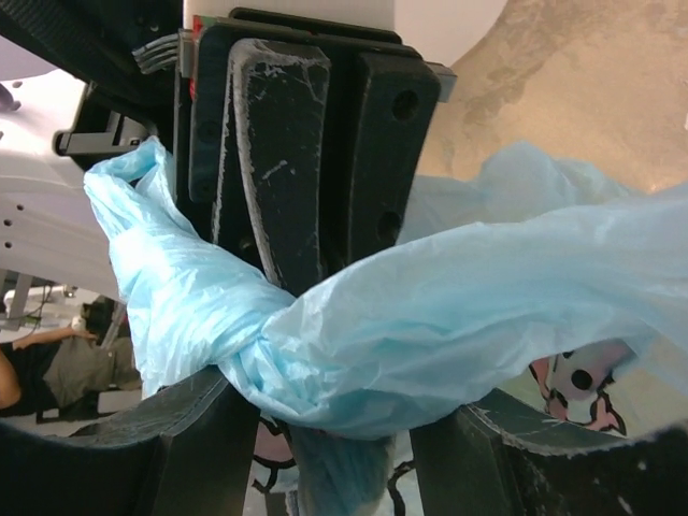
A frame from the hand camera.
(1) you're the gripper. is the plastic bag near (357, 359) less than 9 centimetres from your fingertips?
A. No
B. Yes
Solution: B
